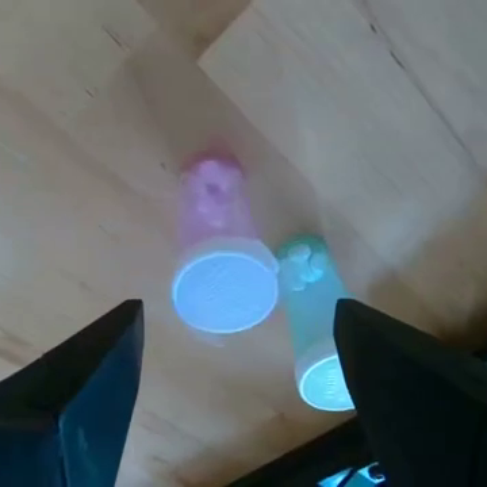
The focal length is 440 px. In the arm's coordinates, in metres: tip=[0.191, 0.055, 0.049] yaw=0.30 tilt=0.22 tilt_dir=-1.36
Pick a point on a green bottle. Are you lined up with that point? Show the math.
Green bottle: pixel (317, 325)
Where the gripper would land: (247, 297)
Gap right in the picture ≈ 0.025 m
Gap up in the picture ≈ -0.025 m
Picture right, in the arm's axes = (cos(yaw), sin(yaw)) = (cos(0.30), sin(0.30)) = (0.955, 0.296)
Picture up, in the arm's axes = (-sin(yaw), cos(yaw)) = (-0.296, 0.955)
Move = gap right · picture right + gap up · picture up = 0.025 · (0.955, 0.296) + (-0.025) · (-0.296, 0.955) = (0.031, -0.016) m
Target = tip + move = (0.191, 0.055) + (0.031, -0.016) = (0.222, 0.039) m
Length of the move = √(0.031² + (-0.016)²) = 0.035 m
Lined up (within 0.02 m)? 0.035 ≥ 0.02, so no
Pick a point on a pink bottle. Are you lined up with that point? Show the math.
Pink bottle: pixel (214, 257)
Where the gripper would land: (247, 297)
Gap right in the picture ≈ -0.009 m
Gap up in the picture ≈ 0.013 m
Picture right, in the arm's axes = (cos(yaw), sin(yaw)) = (cos(0.30), sin(0.30)) = (0.955, 0.296)
Picture up, in the arm's axes = (-sin(yaw), cos(yaw)) = (-0.296, 0.955)
Move = gap right · picture right + gap up · picture up = -0.009 · (0.955, 0.296) + 0.013 · (-0.296, 0.955) = (-0.012, 0.010) m
Target = tip + move = (0.191, 0.055) + (-0.012, 0.010) = (0.179, 0.065) m
Length of the move = √((-0.012)² + 0.010²) = 0.016 m
Lined up (within 0.02 m)? 0.016 < 0.02, so yes
